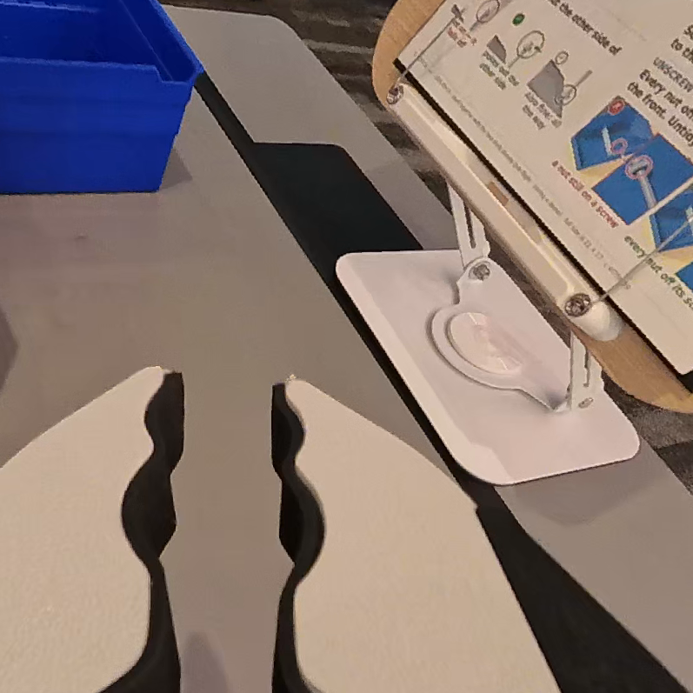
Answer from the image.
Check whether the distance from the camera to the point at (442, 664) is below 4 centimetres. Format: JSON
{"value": false}
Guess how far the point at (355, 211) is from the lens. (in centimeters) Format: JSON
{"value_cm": 64.0}
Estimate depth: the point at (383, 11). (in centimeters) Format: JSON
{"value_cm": 355.8}
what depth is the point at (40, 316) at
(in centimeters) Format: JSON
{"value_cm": 41.7}
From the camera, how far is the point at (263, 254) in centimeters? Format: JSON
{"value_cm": 54.8}
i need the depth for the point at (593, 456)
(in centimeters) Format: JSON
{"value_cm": 51.0}
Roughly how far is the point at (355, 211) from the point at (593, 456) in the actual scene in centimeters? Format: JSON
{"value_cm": 28.3}
